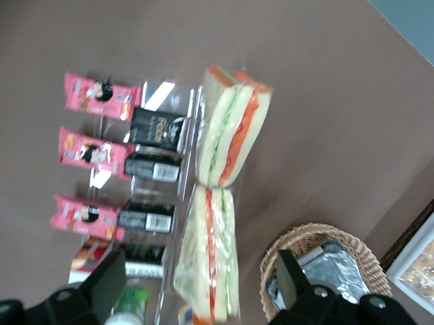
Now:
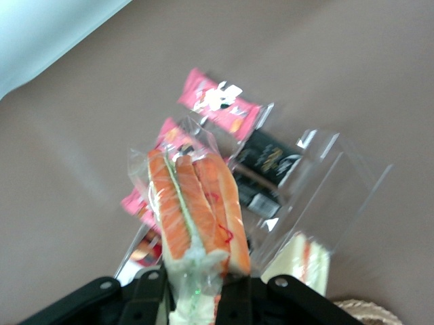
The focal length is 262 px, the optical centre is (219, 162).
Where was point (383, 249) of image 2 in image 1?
[305, 174]
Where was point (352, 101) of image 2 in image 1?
[229, 54]
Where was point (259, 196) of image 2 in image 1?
[157, 165]
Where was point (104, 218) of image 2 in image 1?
[46, 245]
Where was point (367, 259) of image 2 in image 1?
[296, 188]
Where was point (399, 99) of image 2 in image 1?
[268, 38]
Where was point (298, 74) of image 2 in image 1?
[171, 46]
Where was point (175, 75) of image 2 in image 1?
[58, 85]
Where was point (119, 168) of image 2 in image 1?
[41, 193]
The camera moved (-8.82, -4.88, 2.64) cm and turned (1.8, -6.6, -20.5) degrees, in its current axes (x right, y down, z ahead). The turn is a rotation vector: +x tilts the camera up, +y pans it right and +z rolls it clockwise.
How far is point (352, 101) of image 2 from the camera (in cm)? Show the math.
Same point in image 1: (229, 54)
Lens distortion: small
With the camera's turn undone = (229, 54) rotated by (-1.8, 6.6, 20.5) degrees = (295, 77)
Shift in x = 295 - 352 = -57 px
Pixels from centre = 295 - 219 = 76 px
Depth = (focal length · move right - pixels from centre · move ahead) / shift = (262 · (-8.82) - 76 · 2.64) / (-57) = (-2310.84 - 200.64) / (-57) = -2511.48 / (-57) = 44.1 cm
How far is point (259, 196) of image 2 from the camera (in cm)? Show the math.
Same point in image 1: (157, 165)
Lens distortion: small
With the camera's turn undone = (157, 165) rotated by (-1.8, 6.6, 20.5) degrees = (189, 157)
Shift in x = 189 - 259 = -70 px
Pixels from centre = 189 - 219 = -30 px
Depth = (focal length · move right - pixels from centre · move ahead) / shift = (262 · (-8.82) - (-30) · 2.64) / (-70) = (-2310.84 - (-79.2)) / (-70) = -2231.64 / (-70) = 31.9 cm
